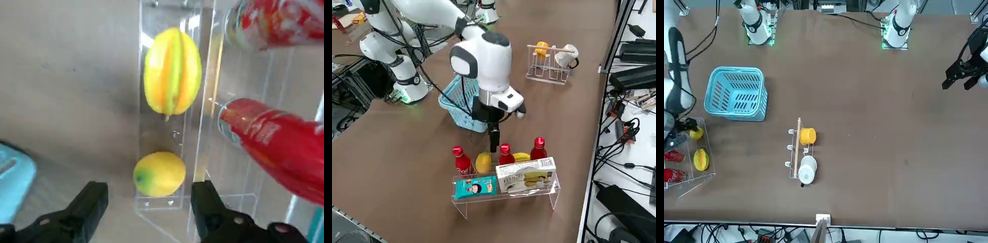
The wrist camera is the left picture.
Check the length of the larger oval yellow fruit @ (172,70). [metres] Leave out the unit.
0.102
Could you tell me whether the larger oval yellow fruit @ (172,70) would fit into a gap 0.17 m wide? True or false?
True.
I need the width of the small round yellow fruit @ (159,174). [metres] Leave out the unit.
0.072
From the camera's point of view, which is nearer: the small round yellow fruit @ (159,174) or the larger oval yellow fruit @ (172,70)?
larger oval yellow fruit
